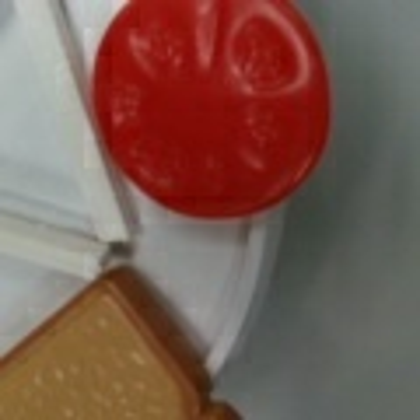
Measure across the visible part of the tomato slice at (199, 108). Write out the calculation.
True size ≈ 6.7 cm
Edges: (96, 108), (327, 108)
Apparent size = 327 − 96 = 231 px
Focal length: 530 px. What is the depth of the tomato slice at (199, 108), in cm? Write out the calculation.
Depth = focal length × true size / apparent size = 530 × 6.7 / 231 = 15.4 cm
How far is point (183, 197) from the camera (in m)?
0.155
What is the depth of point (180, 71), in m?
0.143
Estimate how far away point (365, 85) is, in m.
0.238
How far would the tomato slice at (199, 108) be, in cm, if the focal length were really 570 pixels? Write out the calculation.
Depth = focal length × true size / apparent size = 570 × 6.7 / 231 = 16.5 cm
